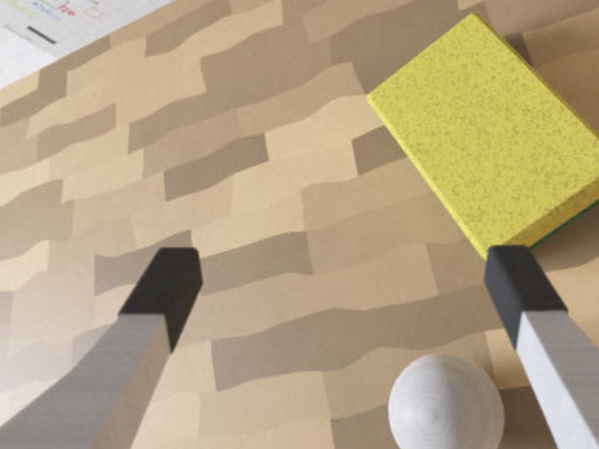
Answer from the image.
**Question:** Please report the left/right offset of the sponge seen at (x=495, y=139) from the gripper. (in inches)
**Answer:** 2.3 inches to the right

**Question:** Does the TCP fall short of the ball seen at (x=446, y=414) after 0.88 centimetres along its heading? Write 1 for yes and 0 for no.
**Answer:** 1

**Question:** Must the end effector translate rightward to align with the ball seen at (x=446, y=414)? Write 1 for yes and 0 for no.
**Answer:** 1

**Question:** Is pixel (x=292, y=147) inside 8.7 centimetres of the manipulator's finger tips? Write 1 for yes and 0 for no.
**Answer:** 0

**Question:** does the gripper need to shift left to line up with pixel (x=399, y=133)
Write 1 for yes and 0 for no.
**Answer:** 0

